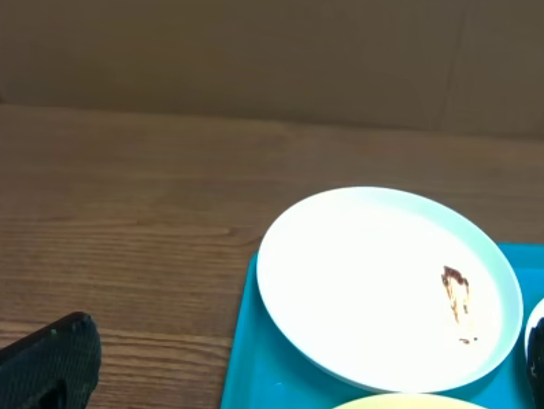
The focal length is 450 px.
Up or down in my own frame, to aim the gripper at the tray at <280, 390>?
down
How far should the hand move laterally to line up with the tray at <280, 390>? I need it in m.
left by 0.020 m
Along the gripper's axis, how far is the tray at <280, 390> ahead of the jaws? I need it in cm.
about 11.2 cm
